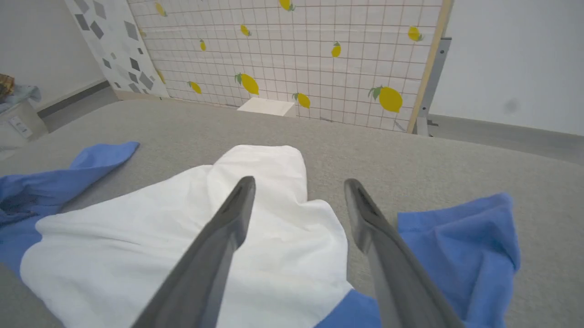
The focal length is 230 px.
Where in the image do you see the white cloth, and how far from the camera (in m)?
(273, 218), 0.234 m

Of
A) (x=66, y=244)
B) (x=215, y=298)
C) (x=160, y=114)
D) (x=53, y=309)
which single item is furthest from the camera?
(x=160, y=114)

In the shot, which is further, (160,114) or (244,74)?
(244,74)

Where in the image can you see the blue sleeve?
(461, 246)

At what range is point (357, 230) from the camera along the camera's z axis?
3.37 inches

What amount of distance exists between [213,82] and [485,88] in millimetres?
1147

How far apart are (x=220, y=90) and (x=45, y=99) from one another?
4.499 ft

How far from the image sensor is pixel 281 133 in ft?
1.26

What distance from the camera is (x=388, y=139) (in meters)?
0.36

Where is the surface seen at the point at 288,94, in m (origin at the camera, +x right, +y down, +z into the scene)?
(-0.013, -0.288, 0.968)

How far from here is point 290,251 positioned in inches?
7.99

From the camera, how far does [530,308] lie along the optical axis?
0.543 ft

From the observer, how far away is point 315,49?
0.80 metres

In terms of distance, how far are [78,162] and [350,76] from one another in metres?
0.79

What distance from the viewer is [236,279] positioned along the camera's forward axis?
190 millimetres

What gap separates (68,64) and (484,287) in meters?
2.33

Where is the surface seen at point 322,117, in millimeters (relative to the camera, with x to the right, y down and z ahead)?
(133, -191, 965)

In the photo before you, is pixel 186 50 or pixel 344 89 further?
pixel 186 50

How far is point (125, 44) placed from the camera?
1151 mm
